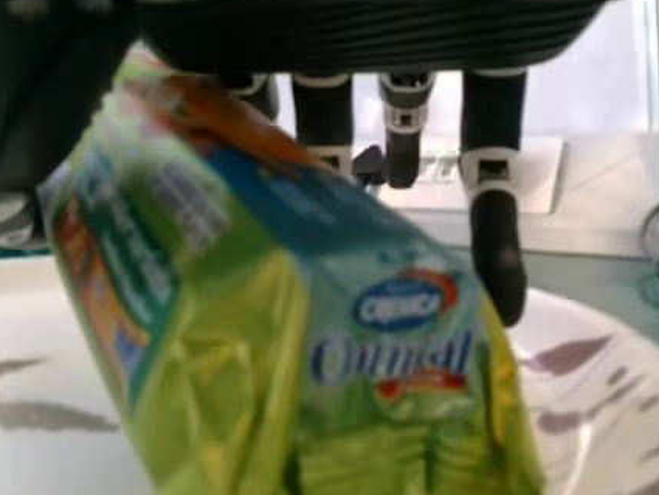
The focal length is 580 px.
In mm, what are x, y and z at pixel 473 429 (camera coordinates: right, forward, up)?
(21, 83, -27)

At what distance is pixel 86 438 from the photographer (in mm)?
114

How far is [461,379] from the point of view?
82 millimetres

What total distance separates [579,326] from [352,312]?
0.108m

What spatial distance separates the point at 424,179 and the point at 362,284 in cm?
45.0

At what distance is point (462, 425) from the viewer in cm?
8.3

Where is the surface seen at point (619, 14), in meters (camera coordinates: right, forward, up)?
(0.267, 0.474, 0.214)

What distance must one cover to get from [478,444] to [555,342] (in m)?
0.089

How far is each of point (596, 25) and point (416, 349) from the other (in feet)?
1.709

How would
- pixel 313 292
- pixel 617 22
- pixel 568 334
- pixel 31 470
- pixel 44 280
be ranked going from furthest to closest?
pixel 617 22 > pixel 44 280 > pixel 568 334 > pixel 31 470 > pixel 313 292

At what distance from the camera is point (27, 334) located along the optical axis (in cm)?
19.0

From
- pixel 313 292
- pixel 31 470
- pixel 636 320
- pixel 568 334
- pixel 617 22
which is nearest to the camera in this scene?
pixel 313 292

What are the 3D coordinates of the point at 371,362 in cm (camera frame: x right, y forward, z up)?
(0.6, 7.8, -1.6)

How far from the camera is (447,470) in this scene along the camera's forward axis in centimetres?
8.3

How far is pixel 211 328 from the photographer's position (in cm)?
7.3

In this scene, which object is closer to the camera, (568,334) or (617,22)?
(568,334)

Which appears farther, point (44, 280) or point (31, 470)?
point (44, 280)

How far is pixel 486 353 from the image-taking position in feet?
0.273

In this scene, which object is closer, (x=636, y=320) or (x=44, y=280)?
(x=636, y=320)

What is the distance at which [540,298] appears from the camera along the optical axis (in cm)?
19.3

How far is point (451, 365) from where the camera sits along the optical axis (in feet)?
0.268

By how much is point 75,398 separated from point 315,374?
0.087 metres
